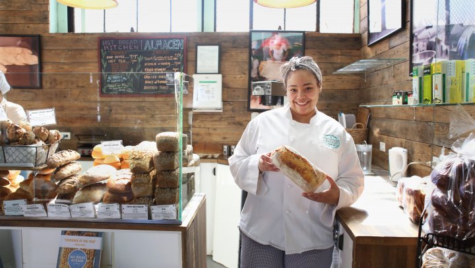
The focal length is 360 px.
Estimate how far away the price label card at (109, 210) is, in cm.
145.3
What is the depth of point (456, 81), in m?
1.289
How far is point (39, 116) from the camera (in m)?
1.551
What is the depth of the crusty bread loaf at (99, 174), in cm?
146.1
